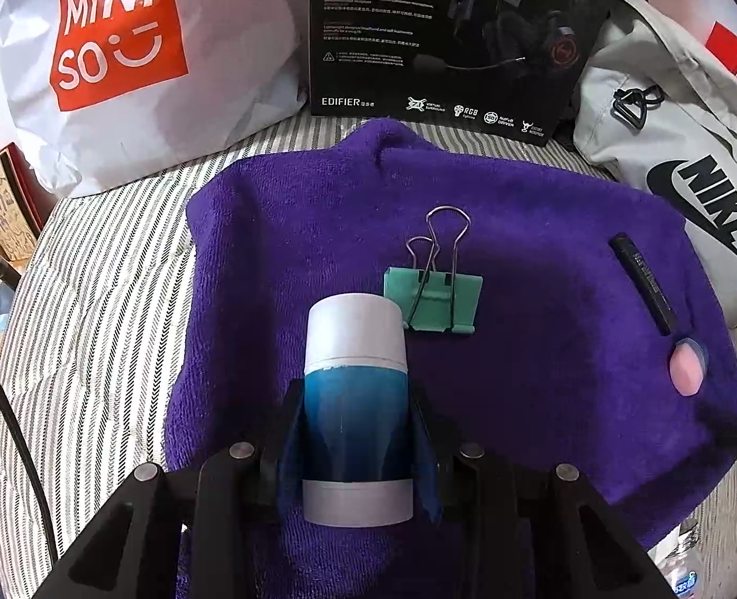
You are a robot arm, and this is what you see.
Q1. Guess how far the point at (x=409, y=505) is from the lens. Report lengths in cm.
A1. about 8.6 cm

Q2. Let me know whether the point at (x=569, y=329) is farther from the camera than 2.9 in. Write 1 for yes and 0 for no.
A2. 1

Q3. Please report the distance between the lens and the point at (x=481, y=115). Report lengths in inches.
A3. about 8.7 in

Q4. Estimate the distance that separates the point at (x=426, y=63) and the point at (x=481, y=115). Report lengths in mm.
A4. about 65 mm

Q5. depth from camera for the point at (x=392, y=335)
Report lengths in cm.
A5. about 10.7 cm

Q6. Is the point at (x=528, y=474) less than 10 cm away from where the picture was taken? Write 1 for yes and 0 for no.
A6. 1

